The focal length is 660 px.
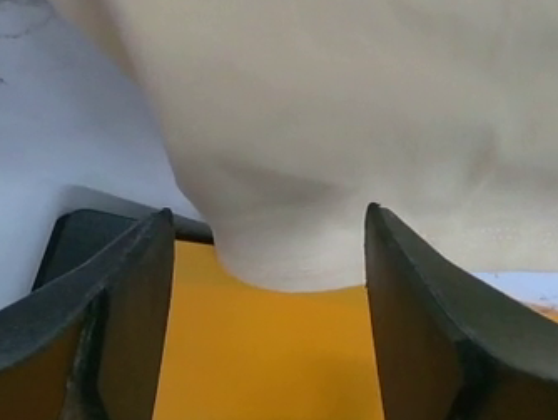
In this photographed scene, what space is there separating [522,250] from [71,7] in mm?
157

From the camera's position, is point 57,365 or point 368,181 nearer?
point 57,365

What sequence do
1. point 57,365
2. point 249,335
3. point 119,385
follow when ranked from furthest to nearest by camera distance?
point 249,335 → point 119,385 → point 57,365

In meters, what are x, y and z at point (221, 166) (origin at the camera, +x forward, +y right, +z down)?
(0.168, -0.015, -0.011)

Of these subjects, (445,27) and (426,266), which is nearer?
(426,266)

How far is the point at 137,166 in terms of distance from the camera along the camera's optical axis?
0.594 feet

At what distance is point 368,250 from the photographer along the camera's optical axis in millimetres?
142

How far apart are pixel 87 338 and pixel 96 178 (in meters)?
0.10

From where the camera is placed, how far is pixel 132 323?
0.11 meters

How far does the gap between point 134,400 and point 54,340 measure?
1.37 inches

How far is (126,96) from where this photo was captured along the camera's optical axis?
168 mm

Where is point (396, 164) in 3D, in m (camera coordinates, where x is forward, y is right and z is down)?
(0.185, 0.033, -0.013)

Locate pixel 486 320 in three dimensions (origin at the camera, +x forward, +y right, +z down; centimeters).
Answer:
(8.6, 2.7, 1.4)

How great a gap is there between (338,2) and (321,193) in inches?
2.04

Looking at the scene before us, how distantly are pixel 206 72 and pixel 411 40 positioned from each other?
55mm

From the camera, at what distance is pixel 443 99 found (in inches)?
7.06

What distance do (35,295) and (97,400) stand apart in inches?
0.78

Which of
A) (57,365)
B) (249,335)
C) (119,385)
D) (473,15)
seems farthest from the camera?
(249,335)

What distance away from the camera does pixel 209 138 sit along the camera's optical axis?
16.5cm

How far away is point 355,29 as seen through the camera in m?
0.17

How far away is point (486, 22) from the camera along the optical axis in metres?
0.17

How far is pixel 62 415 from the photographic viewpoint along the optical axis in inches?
2.90

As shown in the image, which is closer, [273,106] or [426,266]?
[426,266]
